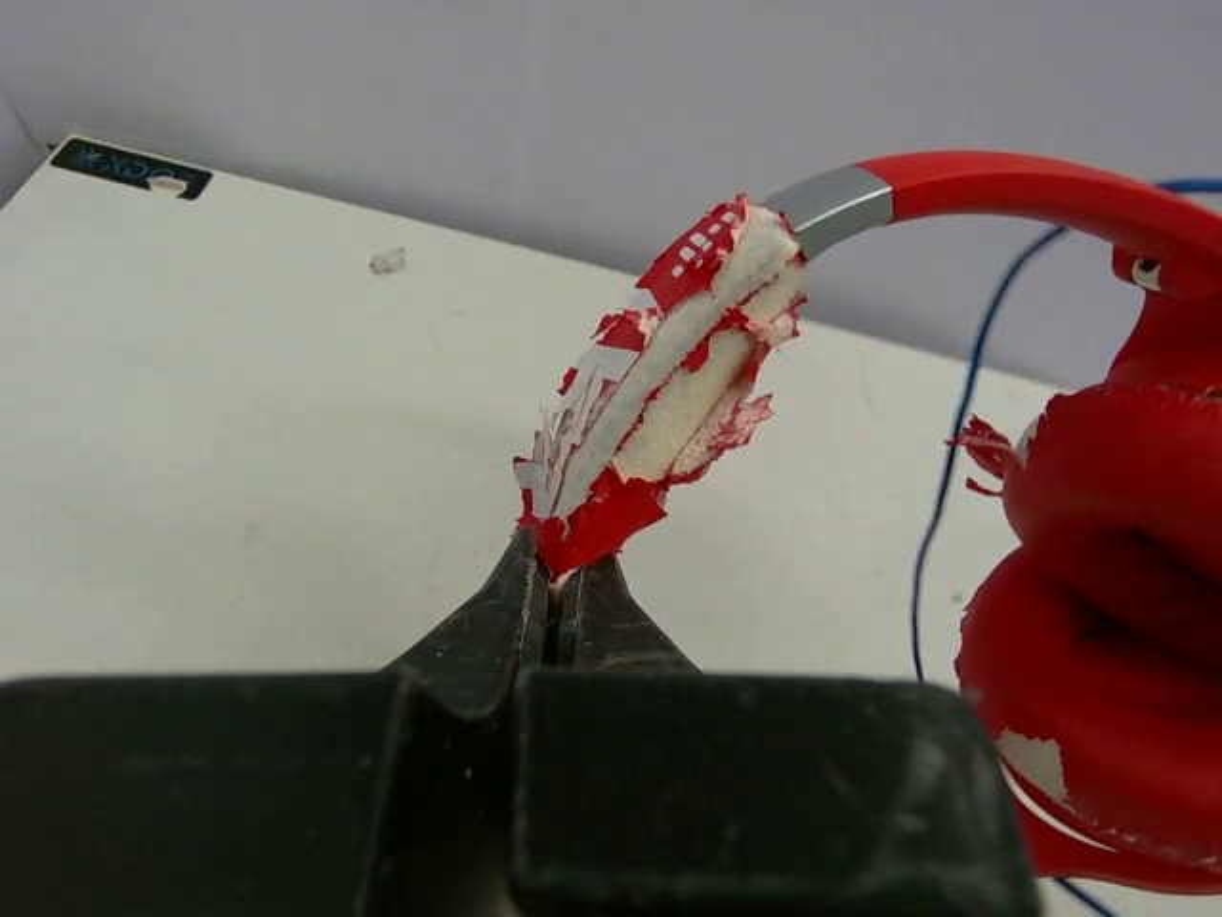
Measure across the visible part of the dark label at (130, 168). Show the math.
Actual size ≈ 11.0 cm
Opposite edges: (60, 151), (202, 186)
Size in pixels = sqrt((202 - 60)^2 + (186 - 151)^2) = 146 px
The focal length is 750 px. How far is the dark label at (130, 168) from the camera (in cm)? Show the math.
Distance = focal length * actual size / size in pixels = 750 * 11.0 / 146 = 56.5 cm
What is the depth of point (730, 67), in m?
0.45
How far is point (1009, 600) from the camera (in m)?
0.17
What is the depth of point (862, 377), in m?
0.58
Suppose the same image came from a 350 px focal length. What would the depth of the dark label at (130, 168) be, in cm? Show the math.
Distance = focal length * actual size / size in pixels = 350 * 11.0 / 146 = 26.4 cm
